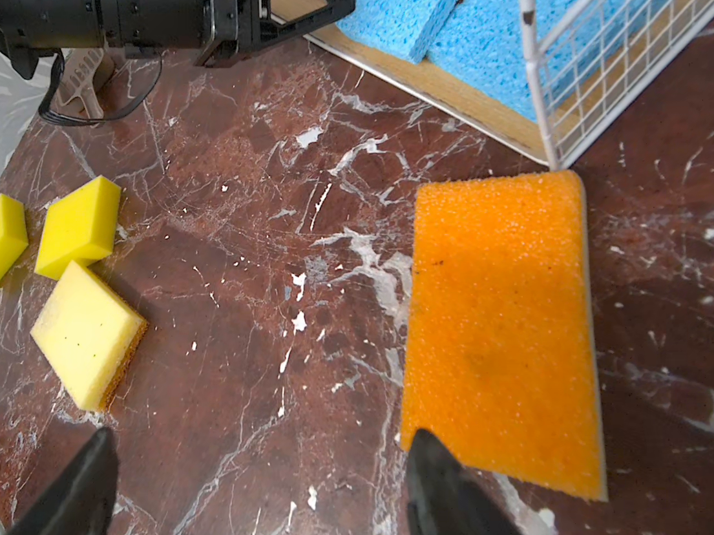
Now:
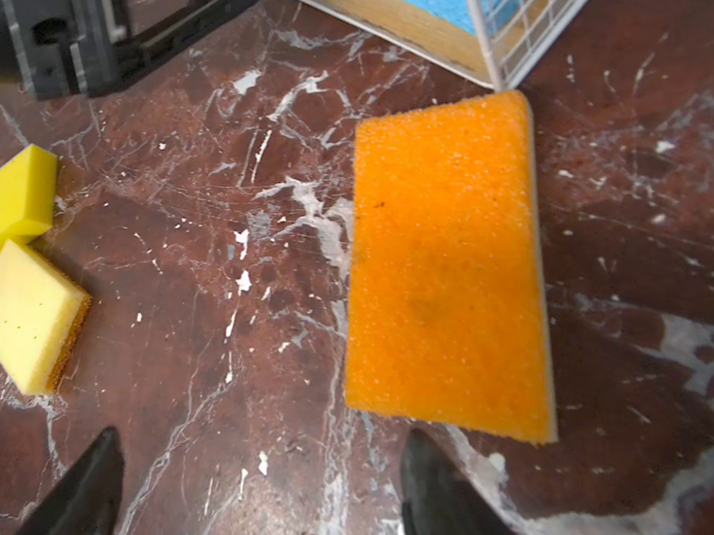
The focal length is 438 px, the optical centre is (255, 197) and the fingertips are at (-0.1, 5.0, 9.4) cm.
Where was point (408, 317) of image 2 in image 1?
[463, 369]
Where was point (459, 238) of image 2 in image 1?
[515, 300]
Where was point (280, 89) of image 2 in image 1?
[341, 147]
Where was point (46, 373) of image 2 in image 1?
[101, 390]
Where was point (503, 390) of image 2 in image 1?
[556, 446]
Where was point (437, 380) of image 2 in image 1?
[491, 431]
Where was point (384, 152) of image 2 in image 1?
[444, 214]
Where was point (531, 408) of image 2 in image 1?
[583, 465]
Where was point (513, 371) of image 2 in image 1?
[565, 429]
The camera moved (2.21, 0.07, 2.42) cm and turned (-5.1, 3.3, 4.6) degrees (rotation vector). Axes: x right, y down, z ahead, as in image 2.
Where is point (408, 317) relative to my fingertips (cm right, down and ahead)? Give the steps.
In image 1: (463, 369)
Lens distortion: small
Corrected for the turn = (463, 369) rotated by (5.1, -3.3, -4.6) degrees = (438, 307)
Disparity in x = 438 - 408 = 30 px
Pixels from centre = 438 - 255 = 183 px
Depth = (focal length * move right - pixels from centre * move ahead) / disparity = (438 * 2.21 - 183 * 2.42) / 30 = (967.98 - 442.86) / 30 = 525.12 / 30 = 17.5 cm
Right of the camera ~ 6.1 cm
Down from the camera ~ 4.5 cm
Offset = (right, down, depth) - fingertips = (6.1, 4.5, 17.5) - (-0.1, 5.0, 9.4) = (6.2, -0.5, 8.1) cm
If I closed now, would that point be between the fingertips? no
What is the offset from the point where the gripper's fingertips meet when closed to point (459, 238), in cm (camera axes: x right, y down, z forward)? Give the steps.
In image 1: (515, 300)
Lens distortion: small
Corrected for the turn = (515, 300) rotated by (5.1, -3.3, -4.6) degrees = (484, 238)
Disparity in x = 484 - 459 = 25 px
Pixels from centre = 484 - 255 = 229 px
Depth = (focal length * move right - pixels from centre * move ahead) / disparity = (438 * 2.21 - 229 * 2.42) / 25 = (967.98 - 554.18) / 25 = 413.8 / 25 = 16.6 cm
Right of the camera ~ 7.8 cm
Down from the camera ~ 1.4 cm
Offset = (right, down, depth) - fingertips = (7.8, 1.4, 16.6) - (-0.1, 5.0, 9.4) = (7.9, -3.6, 7.2) cm
If I closed now, would that point be between the fingertips? no
